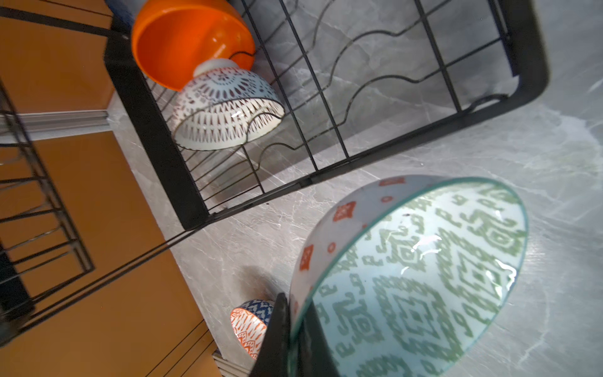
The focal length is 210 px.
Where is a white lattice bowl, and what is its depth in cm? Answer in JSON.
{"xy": [229, 109], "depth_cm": 25.7}
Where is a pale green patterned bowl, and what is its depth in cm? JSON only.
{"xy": [409, 264], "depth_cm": 13.0}
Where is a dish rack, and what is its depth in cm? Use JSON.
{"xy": [214, 183], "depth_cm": 38.2}
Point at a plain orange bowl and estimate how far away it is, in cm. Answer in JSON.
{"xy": [170, 29], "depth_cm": 20.3}
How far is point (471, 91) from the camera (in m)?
0.16
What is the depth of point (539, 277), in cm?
17.6
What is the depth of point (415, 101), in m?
0.18
